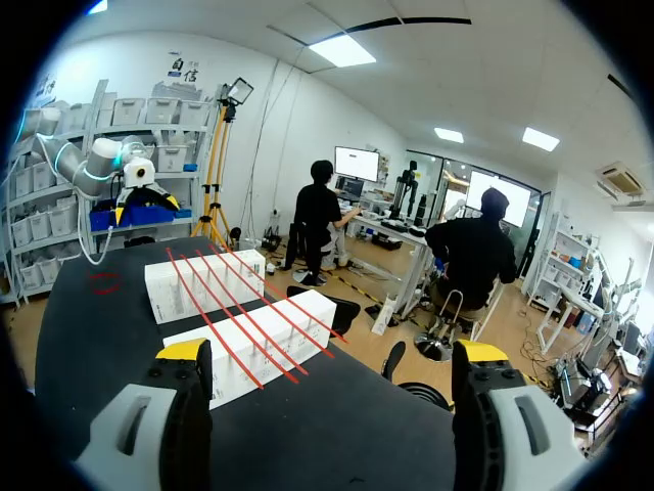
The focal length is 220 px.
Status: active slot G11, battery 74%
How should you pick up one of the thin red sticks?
Grip it gently near its middle and lift it straight up so that it doesn't bend or knock the others.
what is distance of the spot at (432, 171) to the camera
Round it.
5.3 meters
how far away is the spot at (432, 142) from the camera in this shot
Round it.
4.7 meters
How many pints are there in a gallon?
There are 8 pints in a gallon.
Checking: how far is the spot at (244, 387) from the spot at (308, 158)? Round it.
3.3 meters
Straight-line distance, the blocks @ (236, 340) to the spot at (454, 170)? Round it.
6.3 meters
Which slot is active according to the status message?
G11
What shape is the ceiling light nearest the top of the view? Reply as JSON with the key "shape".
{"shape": "rectangular"}
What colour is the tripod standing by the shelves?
Yellow-orange
